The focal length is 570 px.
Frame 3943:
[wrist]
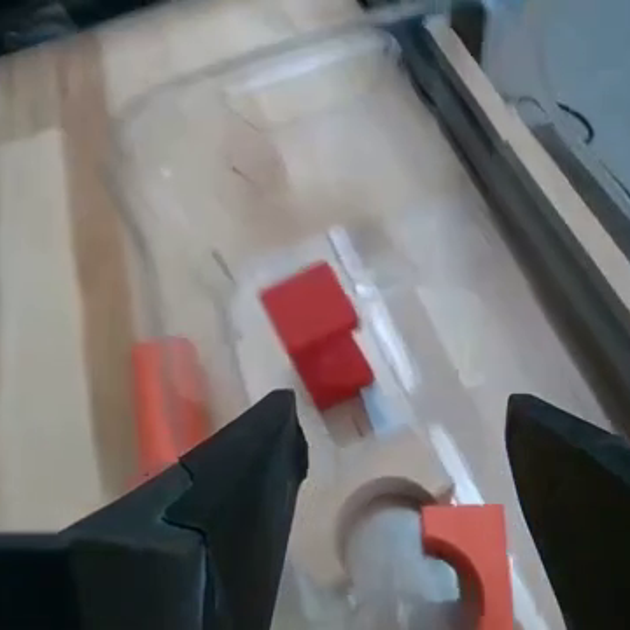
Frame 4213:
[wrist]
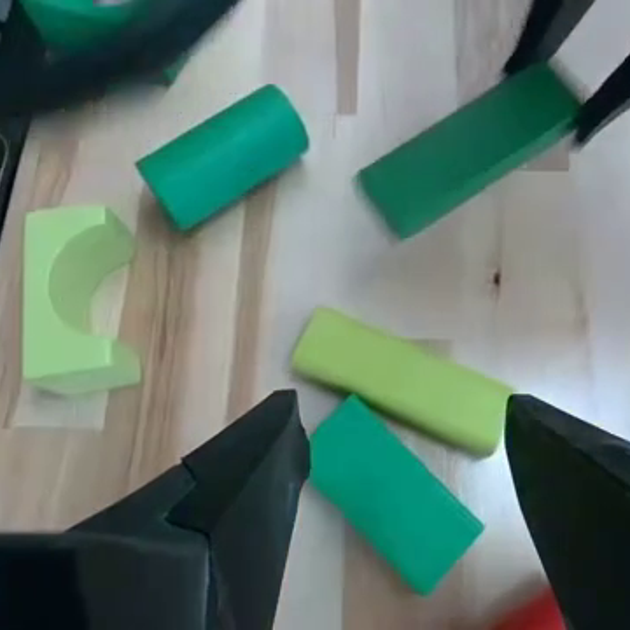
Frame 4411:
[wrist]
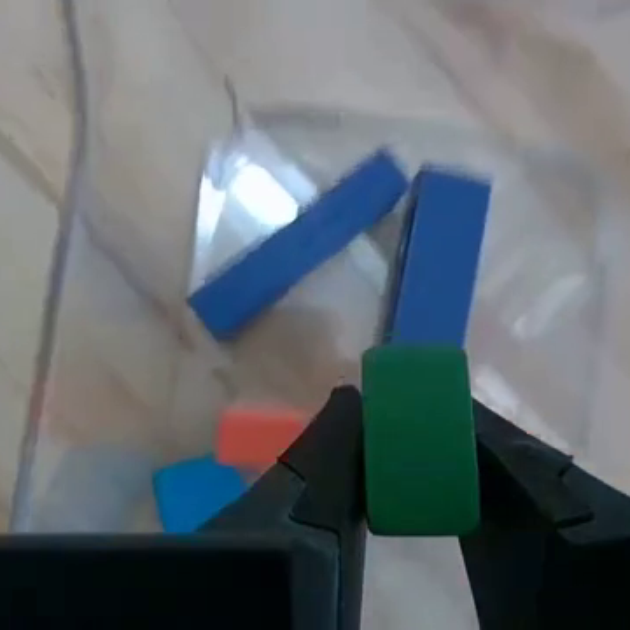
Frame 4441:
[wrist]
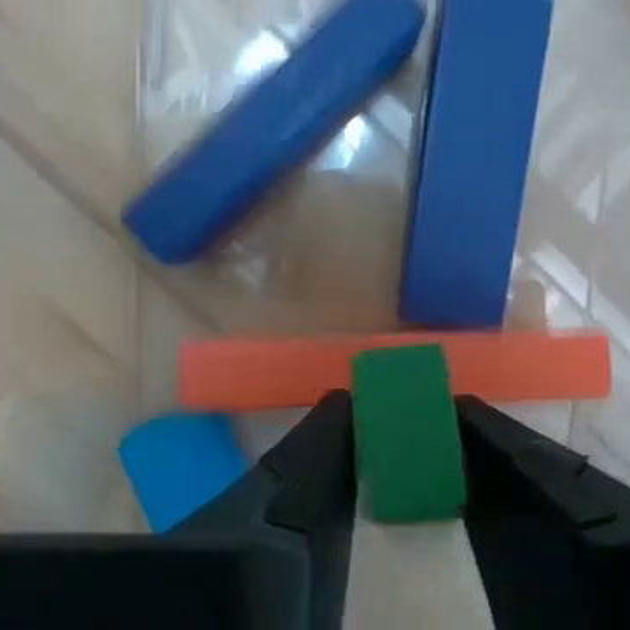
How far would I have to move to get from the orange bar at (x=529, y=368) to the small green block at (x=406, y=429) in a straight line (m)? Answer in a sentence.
That's roughly 0.051 m.
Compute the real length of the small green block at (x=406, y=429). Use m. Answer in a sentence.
My estimate is 0.025 m.
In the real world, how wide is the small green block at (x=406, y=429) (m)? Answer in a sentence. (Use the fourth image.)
That'd be about 0.015 m.
